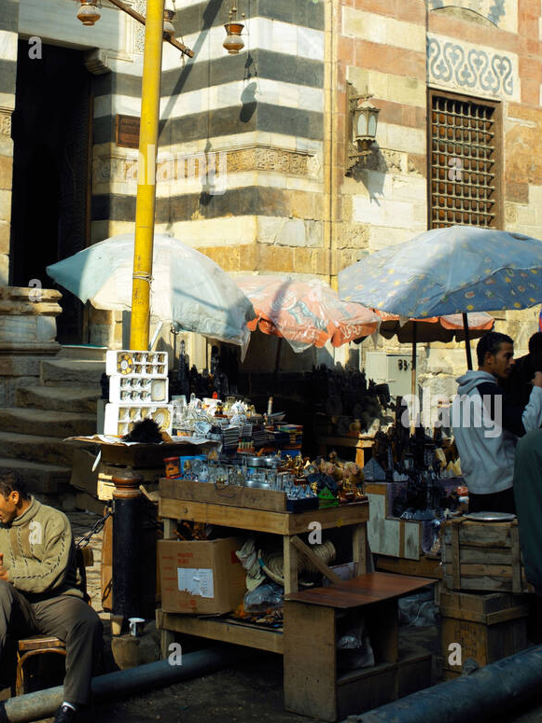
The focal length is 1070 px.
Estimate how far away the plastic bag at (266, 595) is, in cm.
639.8
